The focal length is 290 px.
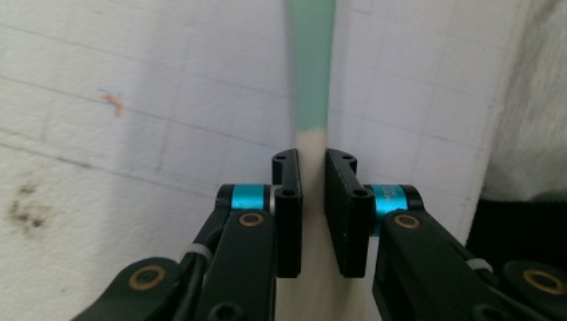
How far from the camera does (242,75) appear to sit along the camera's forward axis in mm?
113

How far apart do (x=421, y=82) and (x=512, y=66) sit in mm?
37

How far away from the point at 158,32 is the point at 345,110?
0.079 metres

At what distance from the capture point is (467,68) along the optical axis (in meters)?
0.112

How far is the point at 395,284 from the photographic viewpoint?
6.7 cm

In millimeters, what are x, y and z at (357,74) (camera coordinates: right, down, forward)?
(29, -34, 113)

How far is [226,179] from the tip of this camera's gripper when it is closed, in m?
0.032

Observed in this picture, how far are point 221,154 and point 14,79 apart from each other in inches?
3.43

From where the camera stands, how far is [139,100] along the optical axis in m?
0.114

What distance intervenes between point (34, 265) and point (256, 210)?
0.107m

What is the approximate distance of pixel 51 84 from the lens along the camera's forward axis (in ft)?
0.374

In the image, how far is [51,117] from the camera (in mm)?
115

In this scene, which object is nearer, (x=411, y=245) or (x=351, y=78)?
(x=411, y=245)

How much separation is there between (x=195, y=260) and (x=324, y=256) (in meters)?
0.049

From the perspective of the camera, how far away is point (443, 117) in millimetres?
113

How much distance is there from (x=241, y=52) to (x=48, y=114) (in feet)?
0.264

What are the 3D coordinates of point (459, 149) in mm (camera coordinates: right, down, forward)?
(69, -5, 114)

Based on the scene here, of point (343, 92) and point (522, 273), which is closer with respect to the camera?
point (522, 273)

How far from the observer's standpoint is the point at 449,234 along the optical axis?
6.6 centimetres

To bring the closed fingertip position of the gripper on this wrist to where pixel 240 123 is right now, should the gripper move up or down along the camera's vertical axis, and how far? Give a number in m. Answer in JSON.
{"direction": "up", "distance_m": 0.022}

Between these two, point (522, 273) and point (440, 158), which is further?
point (440, 158)

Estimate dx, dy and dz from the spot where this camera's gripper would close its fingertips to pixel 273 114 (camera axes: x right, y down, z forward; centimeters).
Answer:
(-1.4, -2.6, 0.0)

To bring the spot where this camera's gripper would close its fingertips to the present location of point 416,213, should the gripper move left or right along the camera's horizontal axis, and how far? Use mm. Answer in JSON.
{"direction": "right", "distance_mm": 24}

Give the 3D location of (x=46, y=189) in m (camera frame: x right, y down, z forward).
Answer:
(-0.096, 0.012, 0.116)

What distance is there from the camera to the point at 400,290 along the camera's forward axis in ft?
0.217
